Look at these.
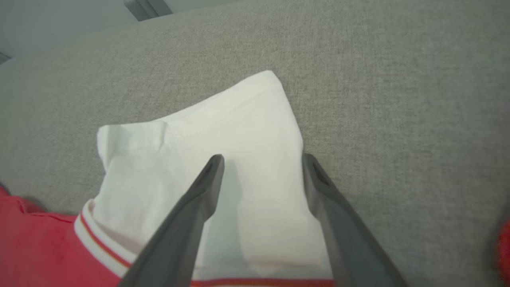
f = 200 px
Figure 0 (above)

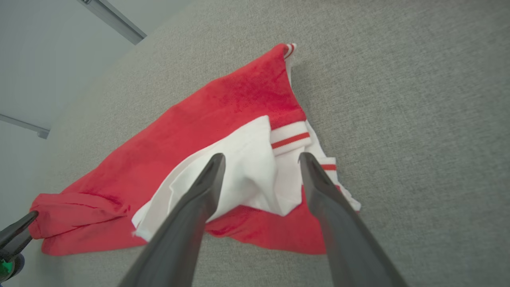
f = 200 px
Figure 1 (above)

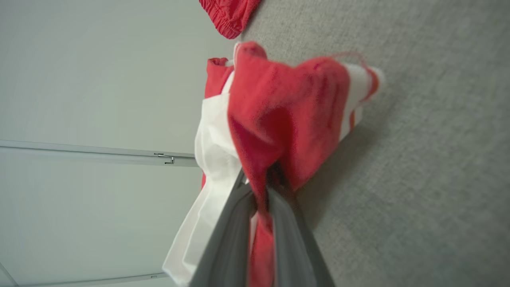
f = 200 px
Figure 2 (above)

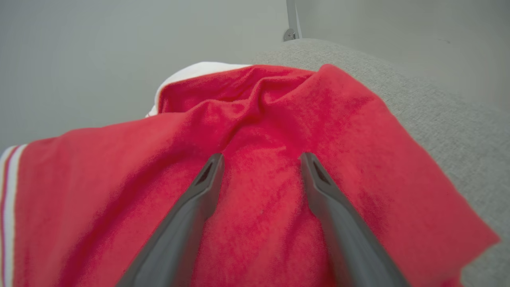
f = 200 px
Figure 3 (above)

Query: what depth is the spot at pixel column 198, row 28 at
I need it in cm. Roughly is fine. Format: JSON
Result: {"estimate_cm": 42}
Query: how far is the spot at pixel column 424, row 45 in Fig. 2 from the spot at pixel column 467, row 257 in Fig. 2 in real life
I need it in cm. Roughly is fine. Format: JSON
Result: {"estimate_cm": 7}
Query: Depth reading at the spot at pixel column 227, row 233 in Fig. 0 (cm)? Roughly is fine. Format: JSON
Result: {"estimate_cm": 9}
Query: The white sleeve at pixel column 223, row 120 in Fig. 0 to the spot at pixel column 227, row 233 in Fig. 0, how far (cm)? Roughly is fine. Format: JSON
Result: {"estimate_cm": 6}
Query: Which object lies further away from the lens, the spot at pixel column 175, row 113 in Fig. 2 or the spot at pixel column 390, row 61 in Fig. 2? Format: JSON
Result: {"estimate": "spot at pixel column 175, row 113 in Fig. 2"}
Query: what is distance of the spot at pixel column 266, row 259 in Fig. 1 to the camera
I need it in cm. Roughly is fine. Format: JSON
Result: {"estimate_cm": 14}
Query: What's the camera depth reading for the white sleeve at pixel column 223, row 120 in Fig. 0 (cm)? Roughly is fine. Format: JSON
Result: {"estimate_cm": 12}
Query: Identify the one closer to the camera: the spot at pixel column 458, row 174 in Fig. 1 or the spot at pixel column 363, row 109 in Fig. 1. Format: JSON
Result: {"estimate": "spot at pixel column 458, row 174 in Fig. 1"}
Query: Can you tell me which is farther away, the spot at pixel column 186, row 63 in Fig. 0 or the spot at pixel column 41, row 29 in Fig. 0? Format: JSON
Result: {"estimate": "spot at pixel column 41, row 29 in Fig. 0"}
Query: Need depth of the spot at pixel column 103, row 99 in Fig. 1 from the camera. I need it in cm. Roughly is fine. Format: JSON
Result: {"estimate_cm": 34}
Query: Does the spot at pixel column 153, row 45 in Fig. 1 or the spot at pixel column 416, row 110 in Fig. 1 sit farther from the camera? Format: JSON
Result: {"estimate": "spot at pixel column 153, row 45 in Fig. 1"}
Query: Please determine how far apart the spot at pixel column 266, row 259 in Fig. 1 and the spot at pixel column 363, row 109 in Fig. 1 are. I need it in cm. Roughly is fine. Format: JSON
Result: {"estimate_cm": 13}
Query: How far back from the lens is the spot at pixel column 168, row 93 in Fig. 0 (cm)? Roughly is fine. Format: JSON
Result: {"estimate_cm": 14}
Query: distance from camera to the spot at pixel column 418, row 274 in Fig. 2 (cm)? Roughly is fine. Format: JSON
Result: {"estimate_cm": 6}
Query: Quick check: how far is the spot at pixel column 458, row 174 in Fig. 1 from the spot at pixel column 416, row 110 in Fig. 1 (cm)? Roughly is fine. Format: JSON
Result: {"estimate_cm": 4}
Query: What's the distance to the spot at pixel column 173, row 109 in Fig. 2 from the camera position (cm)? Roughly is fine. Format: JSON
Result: {"estimate_cm": 69}
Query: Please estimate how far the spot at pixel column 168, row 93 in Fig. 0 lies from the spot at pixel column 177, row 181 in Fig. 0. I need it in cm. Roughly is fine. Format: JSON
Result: {"estimate_cm": 6}
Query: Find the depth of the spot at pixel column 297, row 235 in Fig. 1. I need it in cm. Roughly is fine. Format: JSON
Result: {"estimate_cm": 12}
